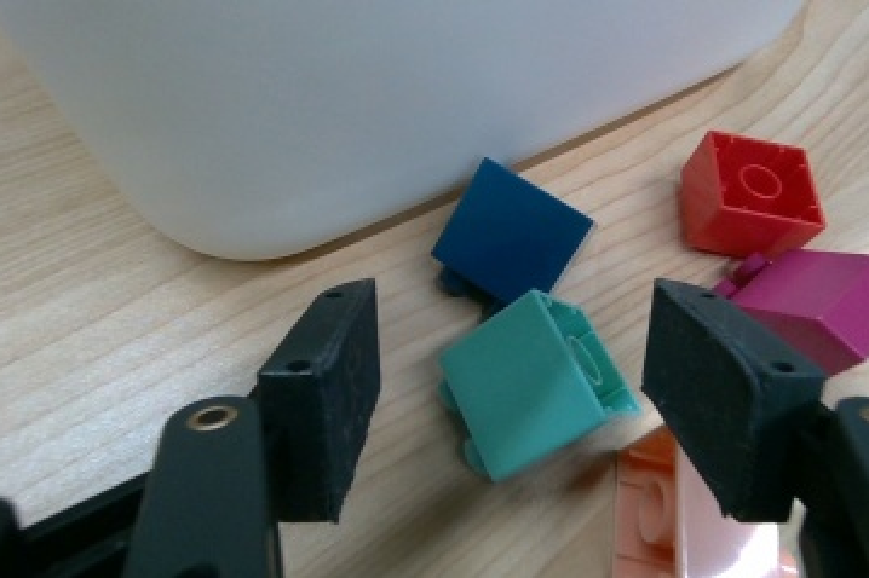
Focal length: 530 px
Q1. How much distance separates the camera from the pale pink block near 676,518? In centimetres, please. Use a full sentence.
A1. The distance between the lens and the pale pink block near 676,518 is 9.5 centimetres.

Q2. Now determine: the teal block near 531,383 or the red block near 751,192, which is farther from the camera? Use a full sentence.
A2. Measured from the camera, the farther of the teal block near 531,383 and the red block near 751,192 is the red block.

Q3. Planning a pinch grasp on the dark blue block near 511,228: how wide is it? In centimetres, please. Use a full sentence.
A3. To grasp the dark blue block near 511,228, the gripper must open about 3.1 centimetres.

